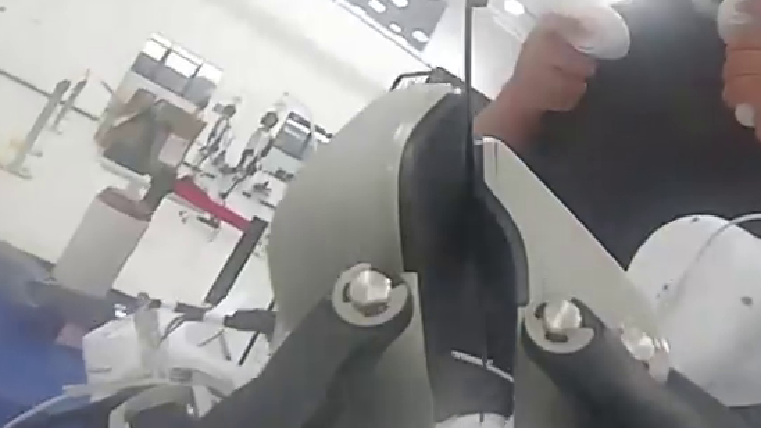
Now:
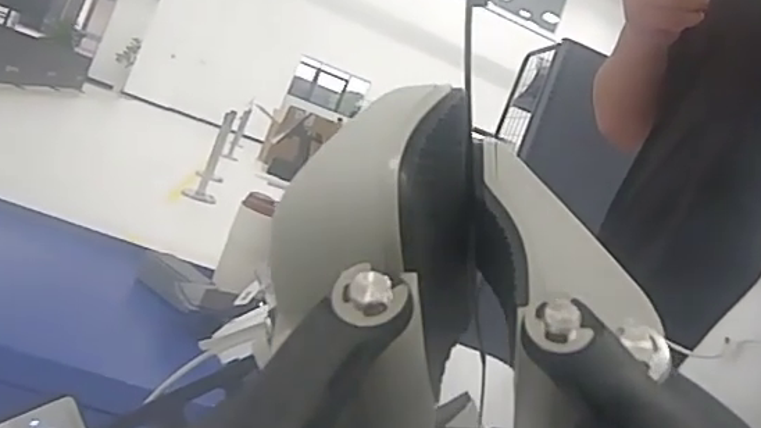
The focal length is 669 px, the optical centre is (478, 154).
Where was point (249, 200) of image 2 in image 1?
[104, 193]
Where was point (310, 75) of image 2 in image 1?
[159, 54]
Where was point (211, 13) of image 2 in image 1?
out of view
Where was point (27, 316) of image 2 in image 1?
out of view
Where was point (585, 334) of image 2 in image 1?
on the gripper
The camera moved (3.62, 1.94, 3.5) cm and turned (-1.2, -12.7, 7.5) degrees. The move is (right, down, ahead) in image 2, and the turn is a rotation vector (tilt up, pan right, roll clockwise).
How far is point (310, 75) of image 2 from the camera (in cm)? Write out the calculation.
Same point in image 1: (159, 54)
Lens distortion: small
With the camera's turn undone = (159, 54) rotated by (1.2, 12.7, -7.5) degrees = (315, 78)
Shift in x = 315 - 310 = 5 px, too small to triangulate
Depth ≈ 746.6 cm
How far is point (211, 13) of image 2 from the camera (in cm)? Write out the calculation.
Same point in image 1: out of view, so can't triangulate
Depth ≈ 739.1 cm
